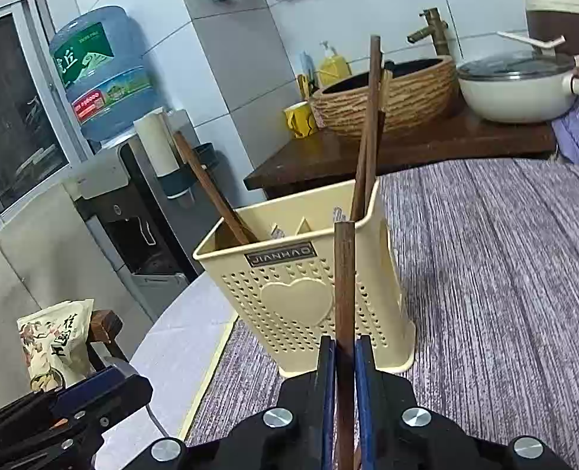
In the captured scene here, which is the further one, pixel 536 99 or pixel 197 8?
pixel 197 8

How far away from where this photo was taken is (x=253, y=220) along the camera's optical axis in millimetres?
322

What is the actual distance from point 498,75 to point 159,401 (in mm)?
776

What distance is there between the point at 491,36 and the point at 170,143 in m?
0.97

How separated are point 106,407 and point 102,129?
3.213 feet

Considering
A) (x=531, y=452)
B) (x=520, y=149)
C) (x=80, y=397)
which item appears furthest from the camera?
(x=520, y=149)

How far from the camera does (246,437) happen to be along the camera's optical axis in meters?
0.07

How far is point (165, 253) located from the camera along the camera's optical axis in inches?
40.28

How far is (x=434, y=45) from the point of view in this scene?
3.091 feet

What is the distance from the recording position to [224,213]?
302 millimetres

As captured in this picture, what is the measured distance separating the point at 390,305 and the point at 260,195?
2.895ft

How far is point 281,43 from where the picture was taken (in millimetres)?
1183

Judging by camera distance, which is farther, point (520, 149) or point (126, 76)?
point (126, 76)

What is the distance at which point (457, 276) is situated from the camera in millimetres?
354

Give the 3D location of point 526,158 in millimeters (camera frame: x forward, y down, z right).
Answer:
(617, -165, 477)

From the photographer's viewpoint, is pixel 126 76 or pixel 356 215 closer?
pixel 356 215

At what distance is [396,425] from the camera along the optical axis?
7.2cm

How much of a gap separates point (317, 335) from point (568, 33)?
34.33 inches

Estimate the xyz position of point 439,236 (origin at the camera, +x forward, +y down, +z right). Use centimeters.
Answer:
(42.7, 0.0, 18.6)

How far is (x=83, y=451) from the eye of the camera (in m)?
0.12

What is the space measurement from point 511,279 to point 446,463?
32.0 cm

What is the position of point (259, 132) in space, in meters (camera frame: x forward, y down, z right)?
(1.081, -0.313, -0.097)

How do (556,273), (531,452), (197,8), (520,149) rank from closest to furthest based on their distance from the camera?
(531,452)
(556,273)
(520,149)
(197,8)
